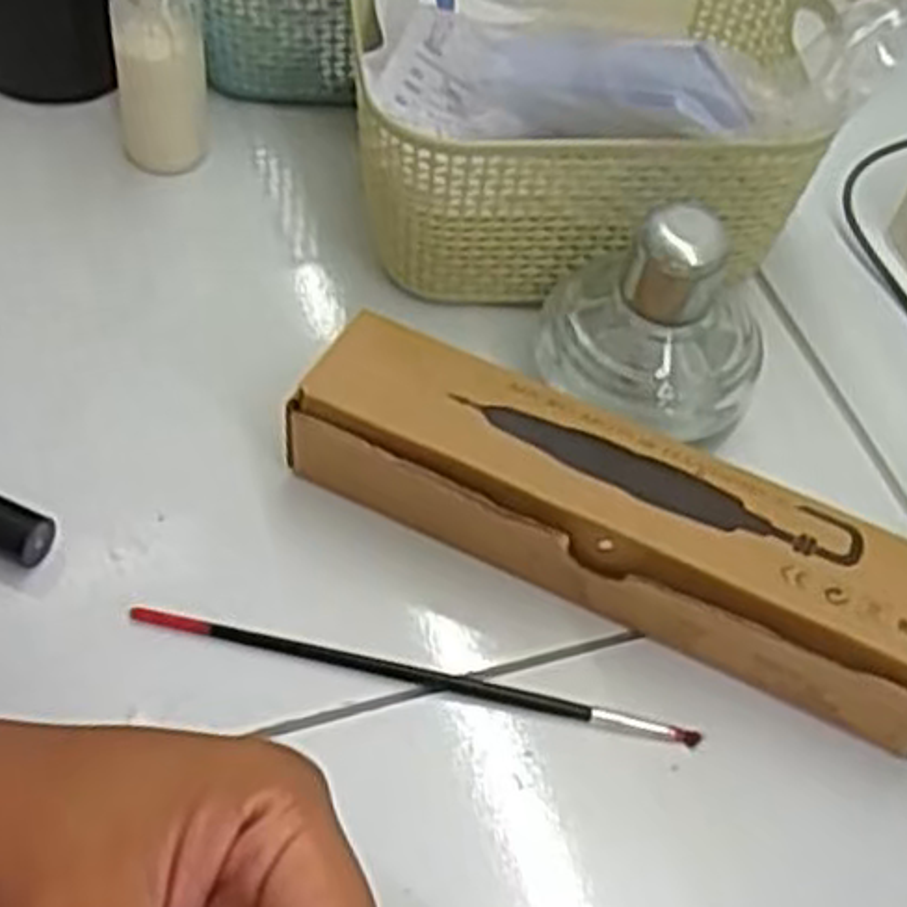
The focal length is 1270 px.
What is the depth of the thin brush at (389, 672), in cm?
38.3
